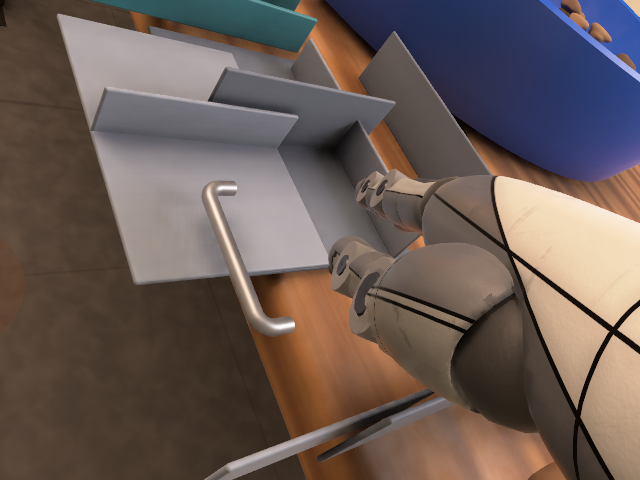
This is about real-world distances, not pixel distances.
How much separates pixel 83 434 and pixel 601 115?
2.859 feet

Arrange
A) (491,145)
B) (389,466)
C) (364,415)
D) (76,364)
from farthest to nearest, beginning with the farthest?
(76,364)
(491,145)
(389,466)
(364,415)

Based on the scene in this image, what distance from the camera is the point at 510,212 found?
3.87 inches

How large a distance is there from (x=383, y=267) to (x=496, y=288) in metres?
0.050

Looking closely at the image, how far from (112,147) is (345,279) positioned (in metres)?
0.167

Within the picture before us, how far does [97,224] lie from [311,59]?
83.9 centimetres

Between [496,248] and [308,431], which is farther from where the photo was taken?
[308,431]

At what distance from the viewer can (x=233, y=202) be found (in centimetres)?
29.2

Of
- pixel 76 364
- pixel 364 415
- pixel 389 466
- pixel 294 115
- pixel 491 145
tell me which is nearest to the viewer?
pixel 364 415

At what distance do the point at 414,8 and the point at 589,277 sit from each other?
0.464 meters

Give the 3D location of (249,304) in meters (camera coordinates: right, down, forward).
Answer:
(-0.031, 0.029, 0.228)

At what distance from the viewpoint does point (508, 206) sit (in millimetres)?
101

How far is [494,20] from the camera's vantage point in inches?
17.85

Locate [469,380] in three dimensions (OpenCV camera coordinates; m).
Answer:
(0.025, 0.023, 0.084)

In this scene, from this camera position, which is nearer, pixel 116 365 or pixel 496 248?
pixel 496 248

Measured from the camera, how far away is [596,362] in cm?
6.3

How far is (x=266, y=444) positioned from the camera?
3.314ft

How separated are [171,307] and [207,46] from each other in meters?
0.785

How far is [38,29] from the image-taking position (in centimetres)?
132.6

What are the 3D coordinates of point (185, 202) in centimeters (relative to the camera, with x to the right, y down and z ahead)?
(-7.1, -2.0, 27.2)

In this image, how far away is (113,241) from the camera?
108.6 cm

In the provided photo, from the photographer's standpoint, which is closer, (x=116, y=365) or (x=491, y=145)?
(x=491, y=145)

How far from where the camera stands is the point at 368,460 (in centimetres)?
25.0
